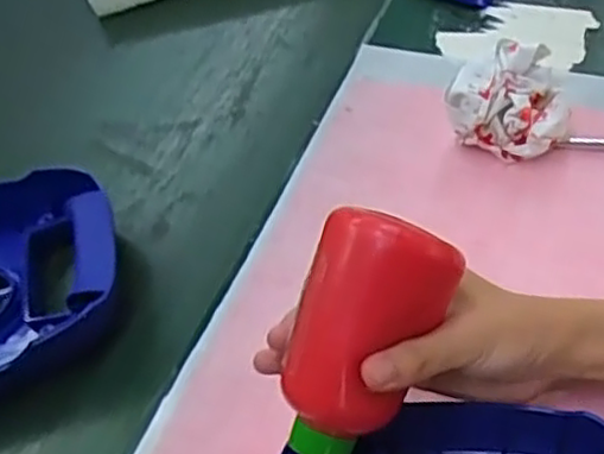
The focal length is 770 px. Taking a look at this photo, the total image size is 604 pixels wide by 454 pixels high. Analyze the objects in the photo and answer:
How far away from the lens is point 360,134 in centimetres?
58.5

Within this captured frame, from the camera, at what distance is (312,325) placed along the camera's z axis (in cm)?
34.4

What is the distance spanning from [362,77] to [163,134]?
0.526 feet

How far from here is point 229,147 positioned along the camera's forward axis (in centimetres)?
62.0

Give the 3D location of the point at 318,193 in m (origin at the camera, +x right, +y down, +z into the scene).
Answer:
(0.015, -0.022, 0.541)

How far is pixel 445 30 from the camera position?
25.40 inches

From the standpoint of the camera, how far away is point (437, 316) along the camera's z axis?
1.116ft

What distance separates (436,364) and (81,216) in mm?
303

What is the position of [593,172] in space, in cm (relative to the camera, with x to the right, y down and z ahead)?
(20.2, -3.9, 51.0)

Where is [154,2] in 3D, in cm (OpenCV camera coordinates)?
(-12.4, -20.1, 77.2)

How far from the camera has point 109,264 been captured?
519 mm

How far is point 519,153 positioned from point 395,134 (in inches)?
3.89

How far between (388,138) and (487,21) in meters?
0.15

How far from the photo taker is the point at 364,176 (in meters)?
0.55

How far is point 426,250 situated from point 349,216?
3.8 centimetres

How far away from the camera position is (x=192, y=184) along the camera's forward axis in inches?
23.86

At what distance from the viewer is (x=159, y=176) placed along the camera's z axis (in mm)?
620
